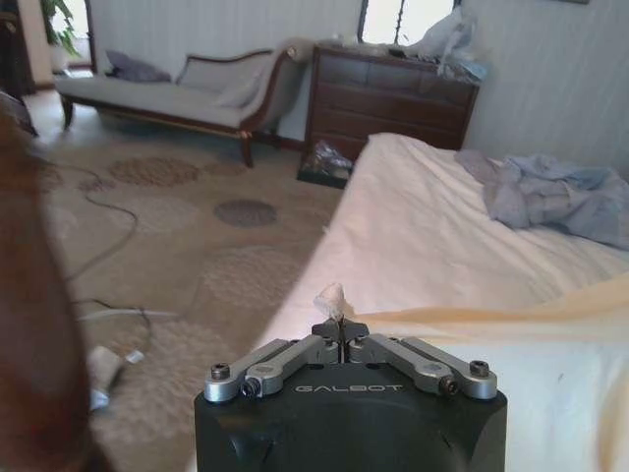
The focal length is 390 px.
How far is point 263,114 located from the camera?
8.829 feet

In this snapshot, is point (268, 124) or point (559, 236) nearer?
point (559, 236)

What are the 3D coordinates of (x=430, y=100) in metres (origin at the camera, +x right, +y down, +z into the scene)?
(0.773, -0.962, 2.657)

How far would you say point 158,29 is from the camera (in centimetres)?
331.0

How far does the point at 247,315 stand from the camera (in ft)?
4.618

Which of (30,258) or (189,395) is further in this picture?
(189,395)

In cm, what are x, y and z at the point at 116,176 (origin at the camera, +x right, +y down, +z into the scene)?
(-123.3, -39.2, 234.9)

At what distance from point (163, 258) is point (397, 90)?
193.7cm

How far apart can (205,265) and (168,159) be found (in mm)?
1420

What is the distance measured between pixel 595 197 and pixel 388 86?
2073 millimetres

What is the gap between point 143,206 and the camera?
2.046m

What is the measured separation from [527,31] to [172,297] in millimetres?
2983

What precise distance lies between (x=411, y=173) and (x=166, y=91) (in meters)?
2.525

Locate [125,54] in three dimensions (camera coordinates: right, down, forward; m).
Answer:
(-1.644, -1.584, 3.264)

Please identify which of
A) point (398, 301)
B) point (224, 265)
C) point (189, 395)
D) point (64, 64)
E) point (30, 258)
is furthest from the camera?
point (64, 64)

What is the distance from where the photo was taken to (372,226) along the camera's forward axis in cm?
70.9

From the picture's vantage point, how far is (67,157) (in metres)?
2.505

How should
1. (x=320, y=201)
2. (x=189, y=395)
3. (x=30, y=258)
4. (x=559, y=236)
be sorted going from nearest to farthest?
(x=30, y=258), (x=559, y=236), (x=189, y=395), (x=320, y=201)

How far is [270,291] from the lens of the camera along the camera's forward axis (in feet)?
5.105

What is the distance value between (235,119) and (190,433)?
2.211m

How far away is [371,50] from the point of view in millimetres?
2671

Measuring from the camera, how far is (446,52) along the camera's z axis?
8.199ft

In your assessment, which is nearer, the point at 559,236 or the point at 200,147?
the point at 559,236
